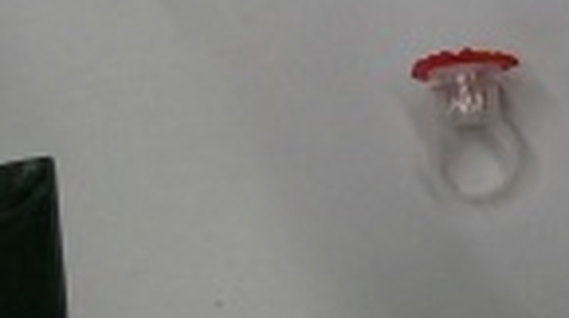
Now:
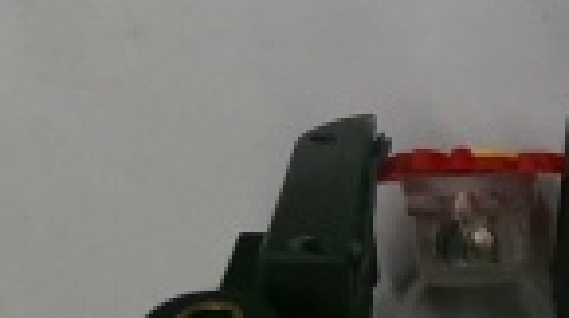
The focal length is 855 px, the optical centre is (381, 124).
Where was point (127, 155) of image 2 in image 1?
[251, 90]
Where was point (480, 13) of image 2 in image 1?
out of view
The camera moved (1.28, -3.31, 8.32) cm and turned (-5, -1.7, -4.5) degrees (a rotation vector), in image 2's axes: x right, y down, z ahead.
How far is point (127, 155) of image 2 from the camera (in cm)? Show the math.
In image 1: (251, 90)
Lens distortion: small
Corrected for the turn = (251, 90) rotated by (5, 1.7, 4.5) degrees = (282, 6)
Disparity in x = 282 − 127 = 155 px
Pixels from centre = 282 − 381 = -99 px
Depth = (focal length × move right − pixels from centre × move ahead) ÷ disparity = (855 × 1.28 − (-99) × 8.32) ÷ 155 = (1094.4 − (-823.68)) ÷ 155 = 1918.08 ÷ 155 = 12.4 cm
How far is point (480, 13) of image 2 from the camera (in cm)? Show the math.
In image 1: out of view, so can't triangulate
Depth by eye ≈ 12.3 cm
